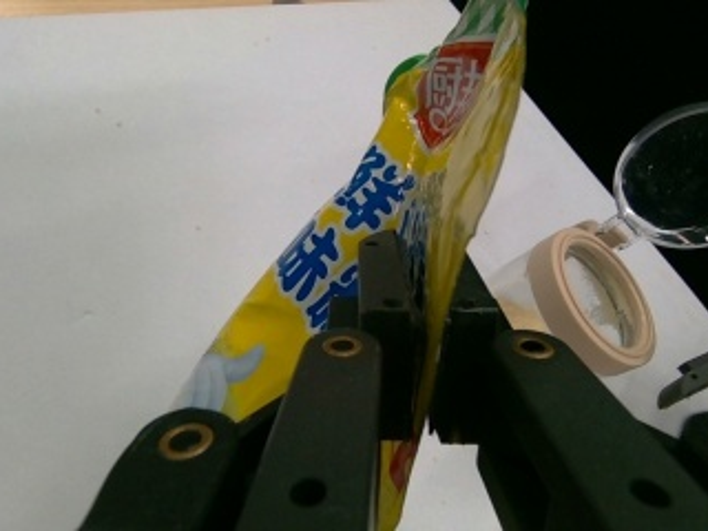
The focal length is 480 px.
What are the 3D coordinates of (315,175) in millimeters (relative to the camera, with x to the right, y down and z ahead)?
(-25, -58, 310)

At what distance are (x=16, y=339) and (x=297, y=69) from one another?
0.257 meters

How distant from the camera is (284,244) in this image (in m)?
0.272

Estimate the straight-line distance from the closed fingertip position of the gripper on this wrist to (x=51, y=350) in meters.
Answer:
0.155

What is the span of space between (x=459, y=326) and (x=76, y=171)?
22.2cm

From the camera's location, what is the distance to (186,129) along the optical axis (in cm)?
27.6

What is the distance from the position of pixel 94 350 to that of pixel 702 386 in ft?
0.893

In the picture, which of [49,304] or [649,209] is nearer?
[49,304]

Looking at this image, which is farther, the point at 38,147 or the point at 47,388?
the point at 38,147

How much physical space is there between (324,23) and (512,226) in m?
0.232

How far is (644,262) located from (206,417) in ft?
1.770

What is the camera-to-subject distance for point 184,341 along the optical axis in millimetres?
219

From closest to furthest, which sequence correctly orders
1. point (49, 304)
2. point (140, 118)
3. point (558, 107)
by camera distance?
point (49, 304) < point (140, 118) < point (558, 107)

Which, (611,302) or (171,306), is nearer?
(171,306)

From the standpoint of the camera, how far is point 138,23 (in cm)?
29.5

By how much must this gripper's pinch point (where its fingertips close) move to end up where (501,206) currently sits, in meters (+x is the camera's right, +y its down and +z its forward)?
(0.114, -0.056, 0.294)

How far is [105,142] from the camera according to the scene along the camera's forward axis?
24.5cm

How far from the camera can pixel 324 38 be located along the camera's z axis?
0.388 metres

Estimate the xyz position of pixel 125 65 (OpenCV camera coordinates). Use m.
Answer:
(-0.132, -0.116, 0.275)

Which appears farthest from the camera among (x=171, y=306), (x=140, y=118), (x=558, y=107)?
(x=558, y=107)

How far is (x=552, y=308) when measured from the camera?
9.07 inches

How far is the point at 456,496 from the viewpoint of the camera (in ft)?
0.833

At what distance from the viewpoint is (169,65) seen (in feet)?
0.956

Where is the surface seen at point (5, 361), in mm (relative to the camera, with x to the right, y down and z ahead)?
(-132, 36, 181)

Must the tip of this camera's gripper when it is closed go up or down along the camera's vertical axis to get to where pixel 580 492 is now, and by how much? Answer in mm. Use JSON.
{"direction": "down", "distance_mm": 17}

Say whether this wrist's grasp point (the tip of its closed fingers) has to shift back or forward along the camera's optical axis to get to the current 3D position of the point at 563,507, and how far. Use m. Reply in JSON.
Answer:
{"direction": "back", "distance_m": 0.061}

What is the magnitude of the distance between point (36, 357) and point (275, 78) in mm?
234
